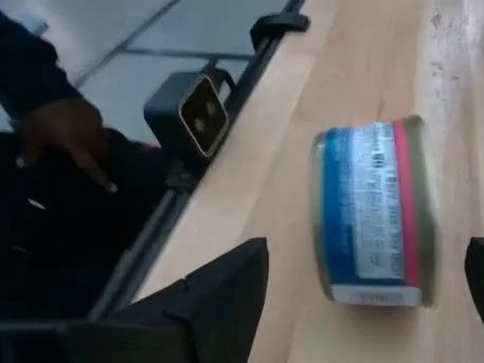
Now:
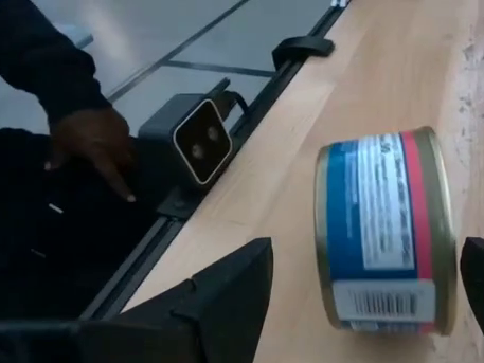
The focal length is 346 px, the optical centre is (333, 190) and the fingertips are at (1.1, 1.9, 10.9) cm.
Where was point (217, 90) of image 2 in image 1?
[209, 68]
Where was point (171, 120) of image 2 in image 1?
[173, 96]
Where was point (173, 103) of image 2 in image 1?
[172, 81]
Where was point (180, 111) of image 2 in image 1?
[181, 88]
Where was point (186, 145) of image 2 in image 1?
[190, 119]
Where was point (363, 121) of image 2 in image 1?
[347, 90]
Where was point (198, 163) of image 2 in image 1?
[200, 136]
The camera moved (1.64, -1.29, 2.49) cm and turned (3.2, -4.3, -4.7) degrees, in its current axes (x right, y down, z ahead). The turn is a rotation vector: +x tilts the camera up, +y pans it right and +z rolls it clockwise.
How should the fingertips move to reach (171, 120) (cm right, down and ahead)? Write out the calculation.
Same point in image 1: (173, 96)
Lens distortion: small
Without the rotation = (173, 96) rotated by (-3.2, 4.3, 4.7) degrees = (212, 108)
Shift in x = 212 - 171 = 41 px
Pixels from centre = 212 - 333 = -121 px
Depth = (focal length * move right - pixels from centre * move ahead) / shift = (346 * 1.64 - (-121) * 2.49) / 41 = (567.44 - (-301.29)) / 41 = 868.73 / 41 = 21.2 cm
Right of the camera = (x - centre x) * depth / focal length = (171 - 333) * 21.2 / 346 = -9.9 cm
Down from the camera = (y - centre y) * depth / focal length = (120 - 190) * 21.2 / 346 = -4.3 cm
From the fingertips = (right, down, depth) - fingertips = (-9.9, -4.3, 21.2) - (1.1, 1.9, 10.9) = (-11.0, -6.2, 10.3) cm
Between the fingers? no
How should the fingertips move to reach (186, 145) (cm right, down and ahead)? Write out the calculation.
Same point in image 1: (190, 119)
Lens distortion: small
Without the rotation = (190, 119) rotated by (-3.2, 4.3, 4.7) degrees = (226, 131)
Shift in x = 226 - 186 = 40 px
Pixels from centre = 226 - 333 = -107 px
Depth = (focal length * move right - pixels from centre * move ahead) / shift = (346 * 1.64 - (-107) * 2.49) / 40 = (567.44 - (-266.43)) / 40 = 833.87 / 40 = 20.8 cm
Right of the camera = (x - centre x) * depth / focal length = (186 - 333) * 20.8 / 346 = -8.8 cm
Down from the camera = (y - centre y) * depth / focal length = (145 - 190) * 20.8 / 346 = -2.7 cm
From the fingertips = (right, down, depth) - fingertips = (-8.8, -2.7, 20.8) - (1.1, 1.9, 10.9) = (-9.9, -4.6, 9.9) cm
Between the fingers? no
